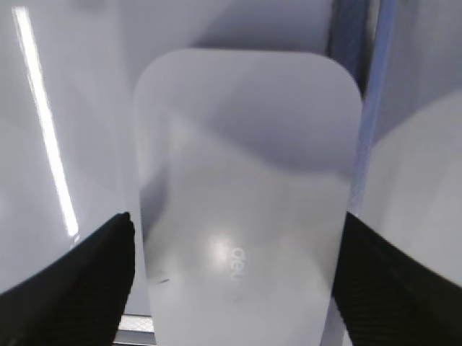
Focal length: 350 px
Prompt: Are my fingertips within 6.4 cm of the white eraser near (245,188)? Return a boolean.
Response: true

